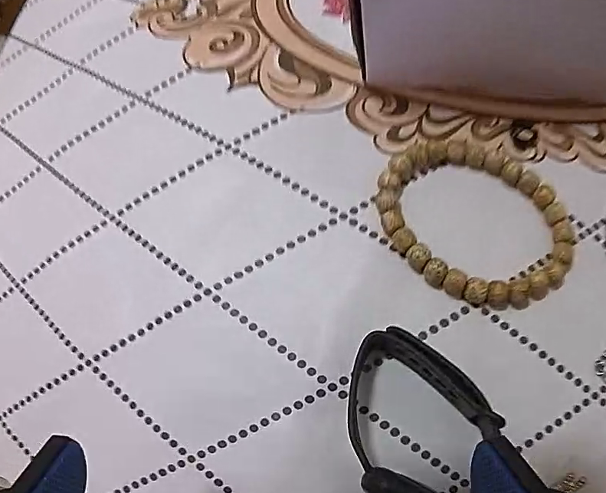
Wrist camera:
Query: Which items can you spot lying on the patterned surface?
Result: A beaded bracelet, a black strap and a box-like object
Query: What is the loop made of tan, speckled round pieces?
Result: A beaded bracelet
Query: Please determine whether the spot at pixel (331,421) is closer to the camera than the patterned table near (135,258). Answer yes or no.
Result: yes
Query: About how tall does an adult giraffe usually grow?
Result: An adult giraffe usually grows to about 4.5 to 5.5 metres tall.
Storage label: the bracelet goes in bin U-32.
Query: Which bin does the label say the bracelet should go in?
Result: Bin U-32
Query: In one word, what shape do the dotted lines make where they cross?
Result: Diamonds
